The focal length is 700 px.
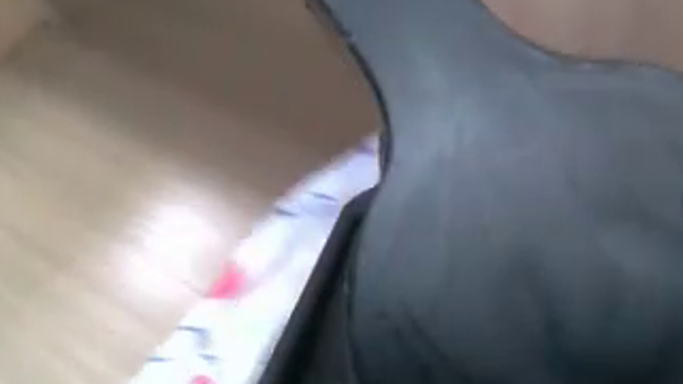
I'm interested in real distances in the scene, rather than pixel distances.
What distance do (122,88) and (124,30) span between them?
7.2cm

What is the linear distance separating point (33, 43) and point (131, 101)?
0.448 ft

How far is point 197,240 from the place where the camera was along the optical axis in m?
0.474

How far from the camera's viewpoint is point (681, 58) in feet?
1.363

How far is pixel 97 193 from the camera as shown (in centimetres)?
52.5

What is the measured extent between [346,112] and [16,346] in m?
0.262

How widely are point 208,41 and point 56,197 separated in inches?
6.76

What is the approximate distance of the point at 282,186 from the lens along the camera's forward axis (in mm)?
483

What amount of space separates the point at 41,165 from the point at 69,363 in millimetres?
178

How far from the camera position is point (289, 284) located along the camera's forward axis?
367mm

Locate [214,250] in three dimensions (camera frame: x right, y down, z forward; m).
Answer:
(-0.080, 0.039, 0.465)

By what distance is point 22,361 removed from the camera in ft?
1.490

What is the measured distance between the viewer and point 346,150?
0.489 m

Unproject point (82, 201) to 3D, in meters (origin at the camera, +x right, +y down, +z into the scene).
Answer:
(-0.180, 0.008, 0.524)

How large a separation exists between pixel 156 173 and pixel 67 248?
0.254 ft

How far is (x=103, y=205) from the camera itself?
0.516 metres

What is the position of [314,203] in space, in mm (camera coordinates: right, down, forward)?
(-12, 7, 370)

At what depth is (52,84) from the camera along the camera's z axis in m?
0.615
